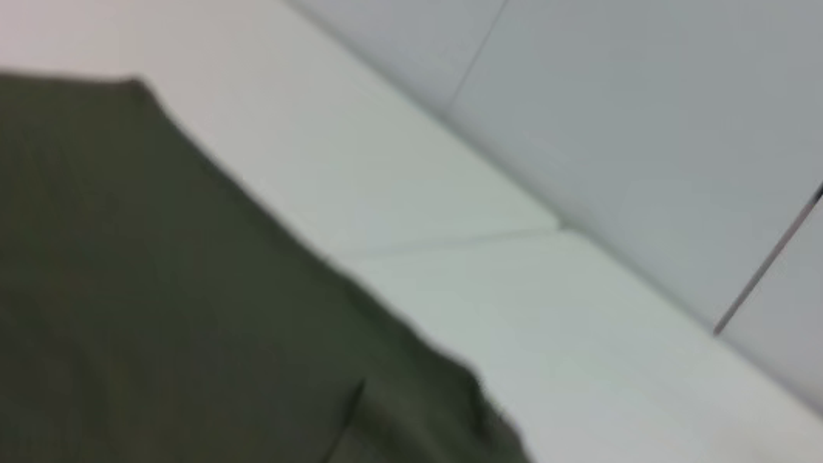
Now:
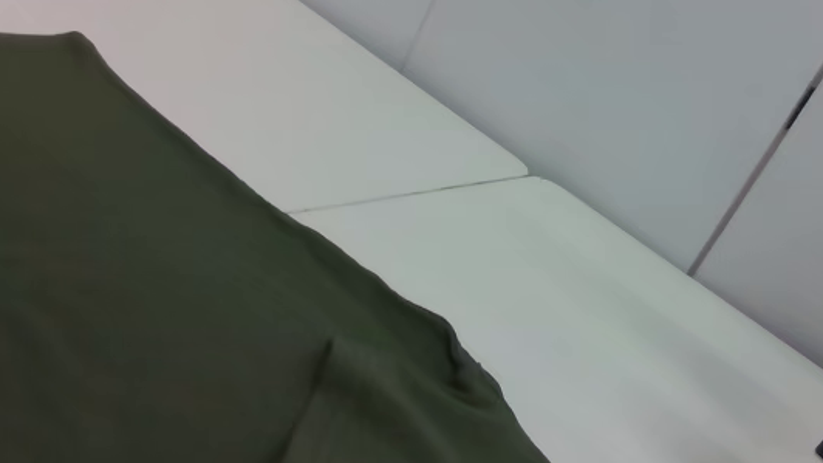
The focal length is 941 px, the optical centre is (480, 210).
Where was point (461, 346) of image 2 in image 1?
[485, 395]
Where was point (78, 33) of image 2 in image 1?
[139, 77]
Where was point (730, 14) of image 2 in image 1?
[763, 81]
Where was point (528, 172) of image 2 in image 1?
[560, 225]
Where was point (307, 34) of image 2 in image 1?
[353, 83]
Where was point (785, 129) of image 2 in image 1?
[813, 201]
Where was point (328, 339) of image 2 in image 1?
[360, 382]
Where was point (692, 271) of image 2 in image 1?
[718, 330]
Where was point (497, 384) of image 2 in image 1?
[519, 434]
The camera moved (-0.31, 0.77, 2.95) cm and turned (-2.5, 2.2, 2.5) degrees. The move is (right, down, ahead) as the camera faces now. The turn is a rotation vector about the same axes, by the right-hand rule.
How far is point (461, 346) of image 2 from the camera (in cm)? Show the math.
Match in image 1: (485, 395)
Lens distortion: small
Without the rotation = (485, 395) rotated by (2.5, -2.2, -2.5) degrees = (456, 353)
Disparity in y = 353 - 346 = 7 px, too small to triangulate
Depth by eye: about 58.9 cm
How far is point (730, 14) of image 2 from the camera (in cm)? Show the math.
Match in image 1: (763, 81)
Lens distortion: small
Without the rotation = (763, 81) rotated by (2.5, -2.2, -2.5) degrees = (719, 29)
Disparity in y = 29 - 14 = 15 px
Pixels from centre = 29 - 210 = -181 px
Depth = (focal length * move down - pixels from centre * move ahead) / disparity = (941 * 0.77 - (-181) * 2.95) / 15 = (724.57 - (-533.95)) / 15 = 1258.52 / 15 = 83.9 cm
